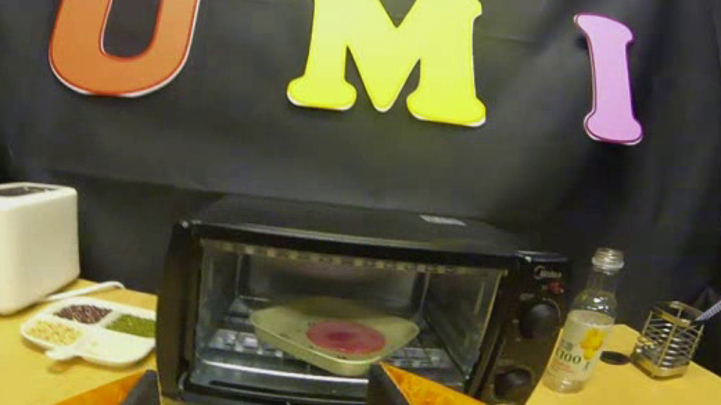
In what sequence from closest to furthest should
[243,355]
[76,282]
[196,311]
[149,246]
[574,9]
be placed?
1. [196,311]
2. [243,355]
3. [76,282]
4. [149,246]
5. [574,9]

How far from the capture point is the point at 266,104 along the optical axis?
661 millimetres

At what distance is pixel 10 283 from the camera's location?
37.9 cm

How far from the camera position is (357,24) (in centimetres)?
68.0

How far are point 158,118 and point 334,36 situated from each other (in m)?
0.323

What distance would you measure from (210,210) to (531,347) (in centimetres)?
30.7

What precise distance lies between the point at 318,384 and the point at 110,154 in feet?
1.720

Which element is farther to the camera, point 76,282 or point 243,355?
point 76,282

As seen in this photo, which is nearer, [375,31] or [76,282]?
[76,282]

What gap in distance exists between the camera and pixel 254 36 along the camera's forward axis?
25.68 inches

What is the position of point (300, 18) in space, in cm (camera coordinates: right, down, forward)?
(-8.8, -34.1, 66.5)

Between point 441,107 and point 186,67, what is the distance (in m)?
0.420

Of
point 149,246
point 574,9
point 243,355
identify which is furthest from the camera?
point 574,9

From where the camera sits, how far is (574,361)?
1.353 feet

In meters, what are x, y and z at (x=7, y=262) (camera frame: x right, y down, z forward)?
(-0.386, 0.083, 0.375)

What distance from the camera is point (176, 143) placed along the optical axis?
638 millimetres

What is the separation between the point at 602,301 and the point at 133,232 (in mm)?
660

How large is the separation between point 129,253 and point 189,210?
13.2 cm

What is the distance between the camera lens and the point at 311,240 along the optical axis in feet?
1.028

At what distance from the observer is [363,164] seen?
2.252 feet

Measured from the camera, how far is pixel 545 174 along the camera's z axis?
72.9cm

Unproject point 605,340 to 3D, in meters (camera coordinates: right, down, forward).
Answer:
(0.274, 0.167, 0.409)

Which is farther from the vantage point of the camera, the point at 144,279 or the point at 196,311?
the point at 144,279
